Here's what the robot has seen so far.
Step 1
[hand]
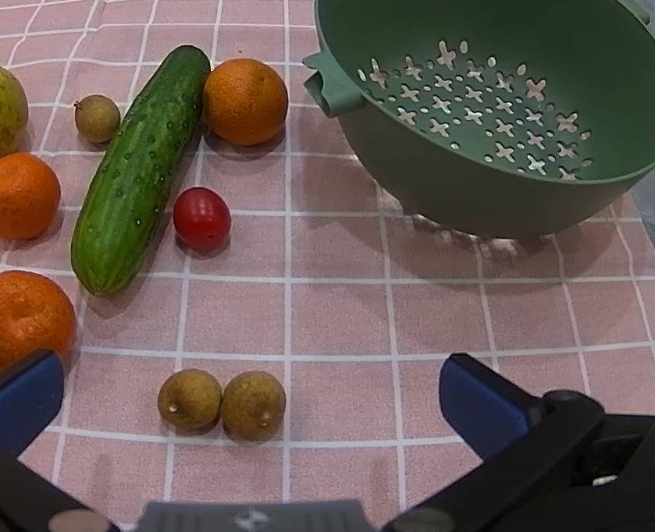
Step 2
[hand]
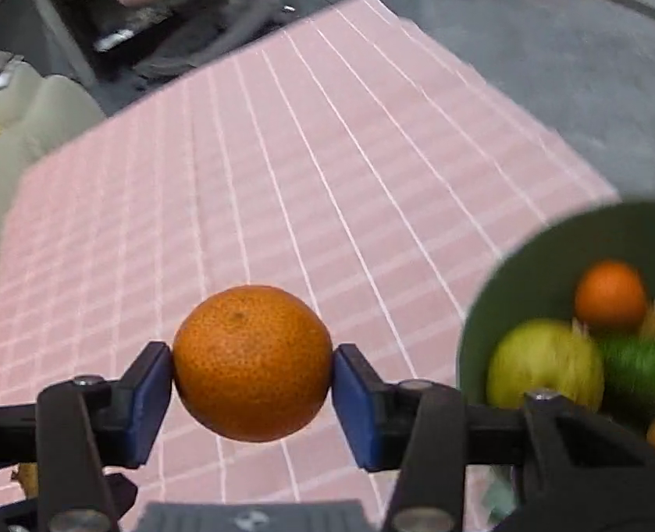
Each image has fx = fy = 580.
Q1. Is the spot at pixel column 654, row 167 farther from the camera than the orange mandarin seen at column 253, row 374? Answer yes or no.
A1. Yes.

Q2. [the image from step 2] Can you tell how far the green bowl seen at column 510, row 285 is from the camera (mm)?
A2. Around 309mm.

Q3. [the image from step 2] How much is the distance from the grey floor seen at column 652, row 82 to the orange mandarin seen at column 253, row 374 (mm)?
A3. It comes to 1332mm.

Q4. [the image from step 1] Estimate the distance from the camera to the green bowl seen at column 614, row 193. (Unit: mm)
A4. It's 232mm away.

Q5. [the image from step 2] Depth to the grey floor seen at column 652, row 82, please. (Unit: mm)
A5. I'd estimate 1133mm.

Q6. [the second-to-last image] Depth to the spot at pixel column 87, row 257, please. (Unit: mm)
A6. Estimated at 232mm.

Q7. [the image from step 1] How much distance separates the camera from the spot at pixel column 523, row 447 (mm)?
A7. Maybe 78mm.

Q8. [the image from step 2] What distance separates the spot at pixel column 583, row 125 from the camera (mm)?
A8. The camera is 1126mm from the spot at pixel column 583, row 125.

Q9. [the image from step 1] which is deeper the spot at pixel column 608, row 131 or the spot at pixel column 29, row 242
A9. The farther one is the spot at pixel column 608, row 131.

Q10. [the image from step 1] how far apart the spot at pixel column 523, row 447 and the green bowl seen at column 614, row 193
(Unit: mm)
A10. It comes to 191mm.

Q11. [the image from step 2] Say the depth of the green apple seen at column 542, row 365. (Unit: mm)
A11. Its depth is about 260mm.

